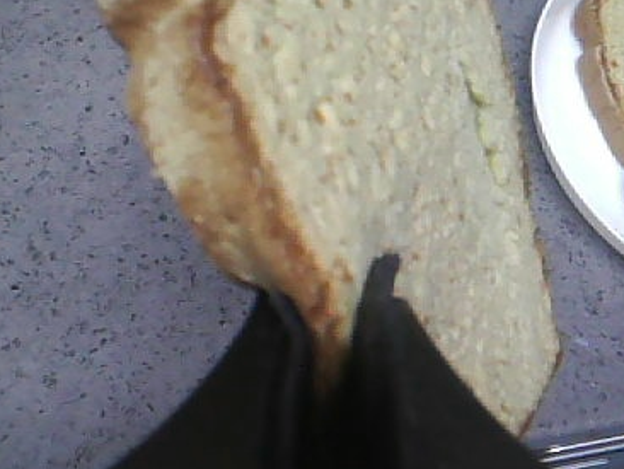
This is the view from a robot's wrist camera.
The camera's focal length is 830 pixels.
I want to know how far the point at (468, 270) is from the point at (536, 323). (in metres)
Answer: Roughly 0.034 m
Distance from the point at (447, 181) to the point at (611, 283) in metres?
Answer: Roughly 0.202 m
Give the 3D distance separating the point at (292, 420) and the point at (65, 347). (in metres)
Answer: Roughly 0.211 m
Hey, which is nearer the camera, the point at (536, 323) or the point at (65, 347)?
Answer: The point at (536, 323)
how far away is the point at (292, 420) from the camera in this shot
(in metres)
Answer: Roughly 0.097 m
What's the camera depth reading for the point at (611, 283) in metres?
Answer: Roughly 0.325 m
How far is the point at (447, 181) from where the picture was taken in metres?
Answer: Roughly 0.147 m
